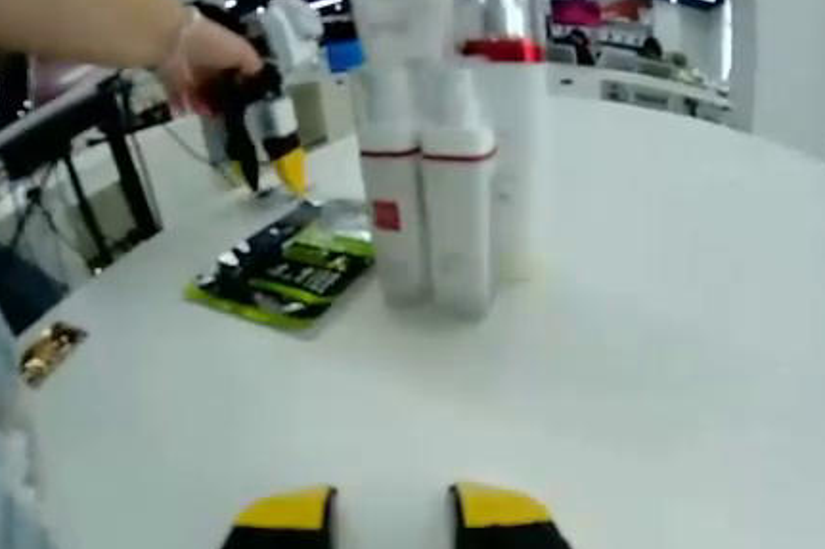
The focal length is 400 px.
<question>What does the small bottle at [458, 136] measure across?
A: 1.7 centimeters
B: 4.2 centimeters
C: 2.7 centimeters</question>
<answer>C</answer>
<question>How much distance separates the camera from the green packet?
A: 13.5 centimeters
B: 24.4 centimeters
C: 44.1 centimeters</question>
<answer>B</answer>
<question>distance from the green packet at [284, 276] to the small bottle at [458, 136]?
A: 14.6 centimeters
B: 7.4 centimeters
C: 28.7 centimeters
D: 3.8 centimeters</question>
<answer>A</answer>
